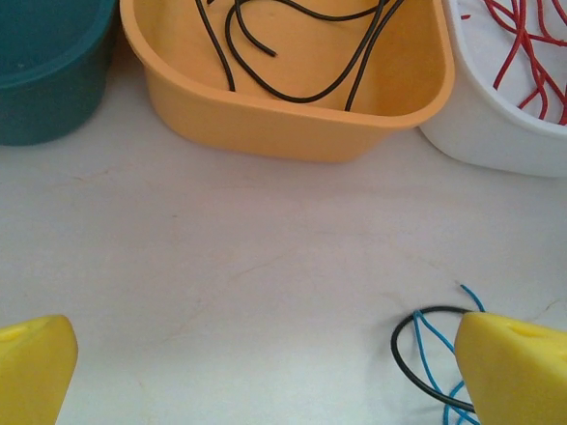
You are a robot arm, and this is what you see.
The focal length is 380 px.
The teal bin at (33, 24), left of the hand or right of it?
left
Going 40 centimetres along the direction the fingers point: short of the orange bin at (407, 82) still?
no
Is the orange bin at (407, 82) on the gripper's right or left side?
right
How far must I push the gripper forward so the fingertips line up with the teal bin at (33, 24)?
16.7 centimetres
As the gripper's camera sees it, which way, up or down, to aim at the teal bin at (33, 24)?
up
